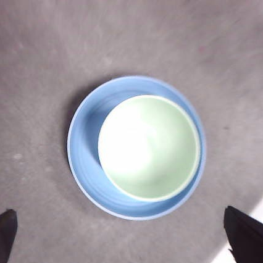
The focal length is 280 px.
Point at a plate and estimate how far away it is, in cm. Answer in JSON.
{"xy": [85, 148], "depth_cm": 38.7}
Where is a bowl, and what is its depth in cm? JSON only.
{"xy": [149, 146], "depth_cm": 41.2}
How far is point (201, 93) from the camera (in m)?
0.448
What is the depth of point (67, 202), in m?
0.380
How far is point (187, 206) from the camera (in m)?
0.424
